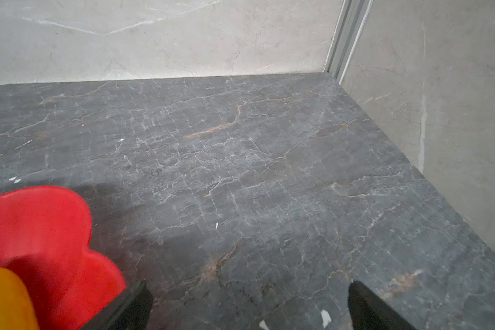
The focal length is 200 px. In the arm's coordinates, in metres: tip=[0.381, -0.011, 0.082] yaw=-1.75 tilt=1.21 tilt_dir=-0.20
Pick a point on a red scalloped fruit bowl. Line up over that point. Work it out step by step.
Red scalloped fruit bowl: pixel (30, 224)
Spot straight below the gripper: (244, 320)
Offset right in the picture ≈ -0.166 m
Offset up in the picture ≈ 0.053 m
Picture right, in the arm's axes = (cos(yaw), sin(yaw)) = (cos(-1.75), sin(-1.75)) = (-0.178, -0.984)
Picture up, in the arm's axes = (-sin(yaw), cos(yaw)) = (0.984, -0.178)
Move = offset right × picture right + offset up × picture up = -0.166 × (-0.178, -0.984) + 0.053 × (0.984, -0.178) = (0.082, 0.154) m
Goal = tip + move = (0.381, -0.011) + (0.082, 0.154) = (0.463, 0.143) m
Distance to move = √(0.082² + 0.154²) = 0.174 m
Lined up already (within 0.02 m)? 0.174 ≥ 0.02, so no
